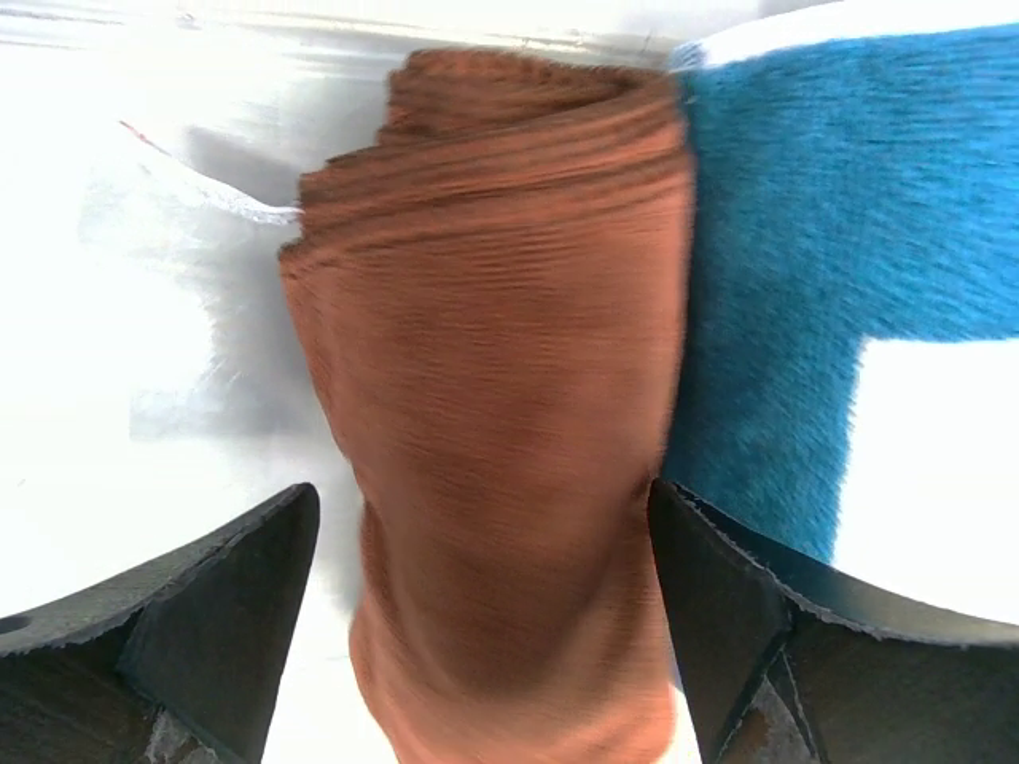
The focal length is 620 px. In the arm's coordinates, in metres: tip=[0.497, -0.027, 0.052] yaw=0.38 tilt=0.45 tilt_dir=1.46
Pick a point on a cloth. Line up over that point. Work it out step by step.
Cloth: pixel (847, 405)
Spot straight below the gripper: (485, 489)
Offset right in the image ≈ 0.065 m
Offset up in the image ≈ 0.033 m
Image right, in the arm's axes = (cos(yaw), sin(yaw)) = (cos(0.38), sin(0.38)) = (0.929, 0.371)
Image up, in the arm's axes = (-sin(yaw), cos(yaw)) = (-0.371, 0.929)
Move = offset right · image right + offset up · image up = 0.065 · (0.929, 0.371) + 0.033 · (-0.371, 0.929) = (0.048, 0.055) m
Goal = tip + move = (0.497, -0.027) + (0.048, 0.055) = (0.545, 0.028) m
Distance to move = √(0.048² + 0.055²) = 0.073 m
Lined up before moving (within 0.02 m)? 0.073 ≥ 0.02, so no
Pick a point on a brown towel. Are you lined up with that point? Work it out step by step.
Brown towel: pixel (486, 269)
Spot straight below the gripper: (485, 489)
Offset right in the image ≈ -0.003 m
Offset up in the image ≈ 0.058 m
Image right, in the arm's axes = (cos(yaw), sin(yaw)) = (cos(0.38), sin(0.38)) = (0.929, 0.371)
Image up, in the arm's axes = (-sin(yaw), cos(yaw)) = (-0.371, 0.929)
Move = offset right · image right + offset up · image up = -0.003 · (0.929, 0.371) + 0.058 · (-0.371, 0.929) = (-0.024, 0.053) m
Goal = tip + move = (0.497, -0.027) + (-0.024, 0.053) = (0.473, 0.026) m
Distance to move = √((-0.024)² + 0.053²) = 0.058 m
Lined up (within 0.02 m)? 0.058 ≥ 0.02, so no
